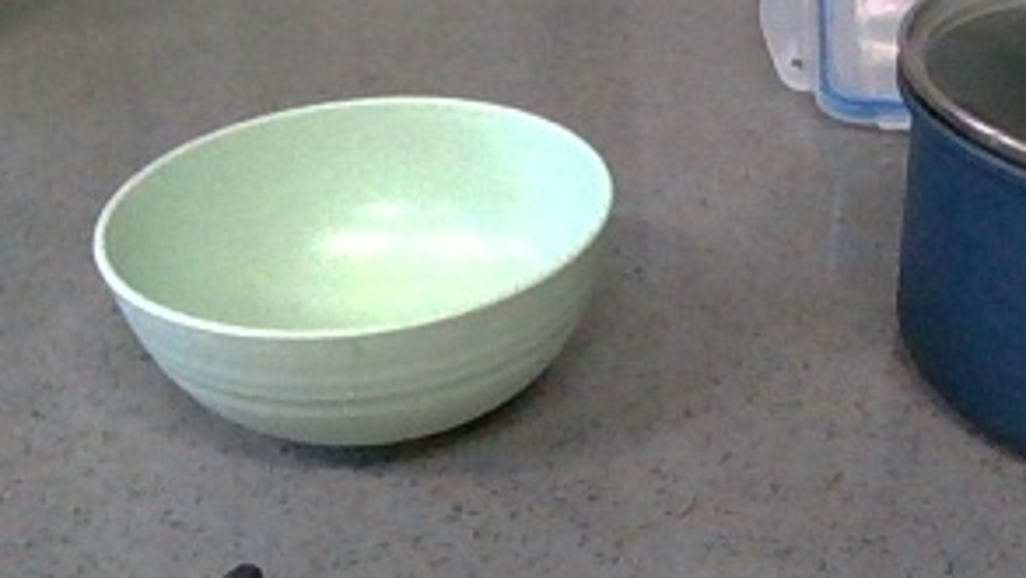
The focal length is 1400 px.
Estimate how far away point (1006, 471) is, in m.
0.35
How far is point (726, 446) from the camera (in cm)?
36.3
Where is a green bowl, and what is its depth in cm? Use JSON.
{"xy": [348, 274], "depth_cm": 41.6}
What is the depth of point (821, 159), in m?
0.51
